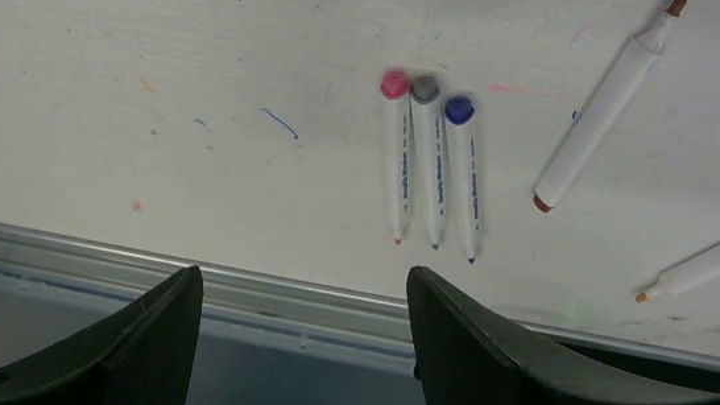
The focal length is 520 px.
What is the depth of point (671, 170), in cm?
23.5
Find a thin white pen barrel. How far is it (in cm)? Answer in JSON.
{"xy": [636, 60], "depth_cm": 20.2}
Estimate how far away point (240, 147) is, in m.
0.282
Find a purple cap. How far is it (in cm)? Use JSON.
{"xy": [460, 108], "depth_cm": 23.1}
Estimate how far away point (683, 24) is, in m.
0.191
